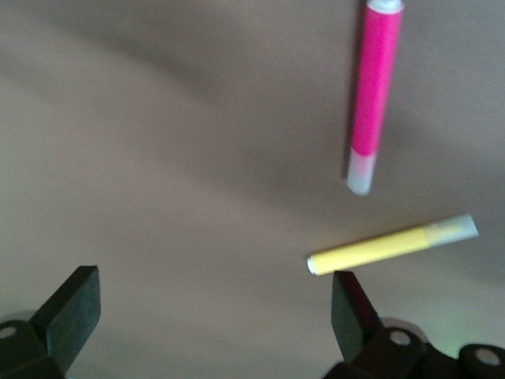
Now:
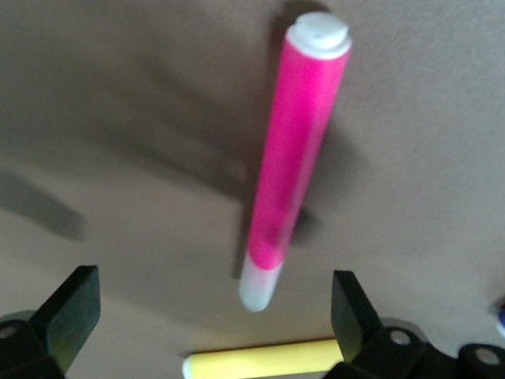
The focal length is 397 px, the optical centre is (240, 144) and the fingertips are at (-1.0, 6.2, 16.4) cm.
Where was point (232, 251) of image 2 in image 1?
[341, 151]
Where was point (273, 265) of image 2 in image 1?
[371, 151]
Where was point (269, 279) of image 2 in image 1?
[369, 164]
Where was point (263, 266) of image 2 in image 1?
[365, 153]
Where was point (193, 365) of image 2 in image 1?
[315, 259]
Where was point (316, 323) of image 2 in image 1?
[407, 211]
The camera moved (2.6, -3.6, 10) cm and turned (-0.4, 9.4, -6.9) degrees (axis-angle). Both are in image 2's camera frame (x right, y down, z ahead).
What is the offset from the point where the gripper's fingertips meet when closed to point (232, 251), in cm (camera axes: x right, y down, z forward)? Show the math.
Match in image 1: (341, 151)
Lens distortion: small
Corrected for the turn = (341, 151) rotated by (0.4, -9.4, 6.9) degrees = (273, 156)
Disparity in y = 156 − 251 = -95 px
Pixels from centre = 156 − 144 = 12 px
Depth = (focal length × move down − pixels from centre × move ahead) / disparity = (397 × (-3.6) − 12 × 10) / (-95) = (-1429.2 − 120) / (-95) = -1549.2 / (-95) = 16.3 cm
Right of the camera = (x − centre x) × depth / focal length = (232 − 240) × 16.3 / 397 = -0.3 cm
Down from the camera = (y − centre y) × depth / focal length = (251 − 144) × 16.3 / 397 = 4.4 cm
Offset = (right, down, depth) − fingertips = (-0.3, 4.4, 16.3) − (-1.0, 6.2, 16.4) = (0.7, -1.8, -0.1) cm
Between the fingers? maybe
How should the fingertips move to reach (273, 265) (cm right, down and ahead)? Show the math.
Match in image 1: (371, 151)
Lens distortion: small
Corrected for the turn = (371, 151) rotated by (0.4, -9.4, 6.9) degrees = (300, 159)
Disparity in y = 159 − 265 = -106 px
Pixels from centre = 159 − 144 = 15 px
Depth = (focal length × move down − pixels from centre × move ahead) / disparity = (397 × (-3.6) − 15 × 10) / (-106) = (-1429.2 − 150) / (-106) = -1579.2 / (-106) = 14.9 cm
Right of the camera = (x − centre x) × depth / focal length = (273 − 240) × 14.9 / 397 = 1.2 cm
Down from the camera = (y − centre y) × depth / focal length = (265 − 144) × 14.9 / 397 = 4.5 cm
Offset = (right, down, depth) − fingertips = (1.2, 4.5, 14.9) − (-1.0, 6.2, 16.4) = (2.2, -1.7, -1.5) cm
Between the fingers? maybe
